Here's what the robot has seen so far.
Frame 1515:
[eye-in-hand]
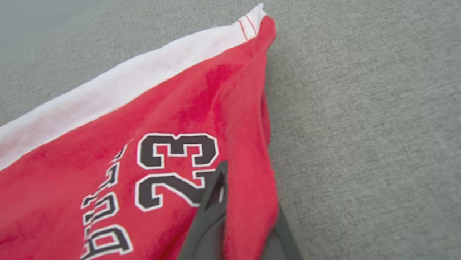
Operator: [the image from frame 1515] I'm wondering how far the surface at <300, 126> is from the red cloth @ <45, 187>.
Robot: About 13.6 centimeters.
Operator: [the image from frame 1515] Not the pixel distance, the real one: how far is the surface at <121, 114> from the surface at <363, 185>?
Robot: About 12.3 centimeters.
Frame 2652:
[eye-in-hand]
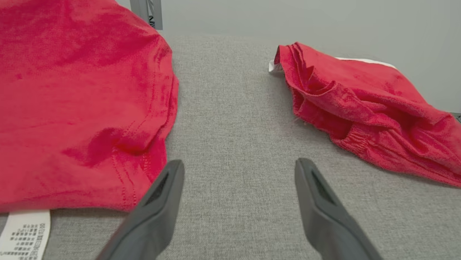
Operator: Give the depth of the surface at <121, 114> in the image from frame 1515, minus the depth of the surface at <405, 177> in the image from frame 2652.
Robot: -6.3 centimeters.
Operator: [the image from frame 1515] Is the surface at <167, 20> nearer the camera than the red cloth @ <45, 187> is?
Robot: Nope.
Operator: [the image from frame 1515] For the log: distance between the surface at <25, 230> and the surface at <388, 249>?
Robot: About 16.2 centimeters.
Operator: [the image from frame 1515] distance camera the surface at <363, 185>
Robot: About 10.9 centimeters.
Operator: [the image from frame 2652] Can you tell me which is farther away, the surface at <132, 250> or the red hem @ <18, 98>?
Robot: The red hem @ <18, 98>.
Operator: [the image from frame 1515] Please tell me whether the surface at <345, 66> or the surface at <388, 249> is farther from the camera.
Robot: The surface at <345, 66>.
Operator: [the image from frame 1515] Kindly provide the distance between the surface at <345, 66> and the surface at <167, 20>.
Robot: About 15.1 centimeters.
